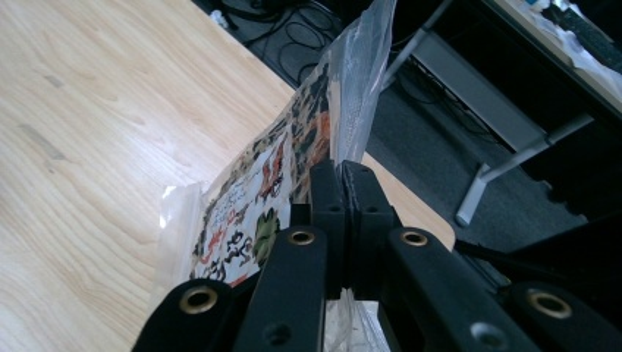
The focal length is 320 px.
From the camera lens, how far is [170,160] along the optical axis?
0.41 metres

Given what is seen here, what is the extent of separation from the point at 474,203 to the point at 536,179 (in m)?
0.62

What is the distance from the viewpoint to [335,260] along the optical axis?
8.1 cm

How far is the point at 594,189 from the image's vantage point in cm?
165.2

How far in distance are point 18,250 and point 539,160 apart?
209.4 centimetres

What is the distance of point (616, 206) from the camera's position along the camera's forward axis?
1.64 metres

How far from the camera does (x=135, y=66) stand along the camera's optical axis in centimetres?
45.1

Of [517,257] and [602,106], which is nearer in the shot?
[602,106]

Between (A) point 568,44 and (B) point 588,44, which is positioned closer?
(A) point 568,44

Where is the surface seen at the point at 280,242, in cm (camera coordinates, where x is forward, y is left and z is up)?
(7.1, 0.7, -1.5)

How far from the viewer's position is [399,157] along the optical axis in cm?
148.7

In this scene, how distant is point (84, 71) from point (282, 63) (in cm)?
113.4

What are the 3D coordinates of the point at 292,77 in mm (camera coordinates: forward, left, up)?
(1460, 81, 452)

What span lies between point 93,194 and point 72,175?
1.26 inches

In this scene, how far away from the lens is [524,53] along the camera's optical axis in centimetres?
92.6

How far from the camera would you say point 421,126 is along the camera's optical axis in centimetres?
166.4

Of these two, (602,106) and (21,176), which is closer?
(21,176)

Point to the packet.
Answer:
[294,175]
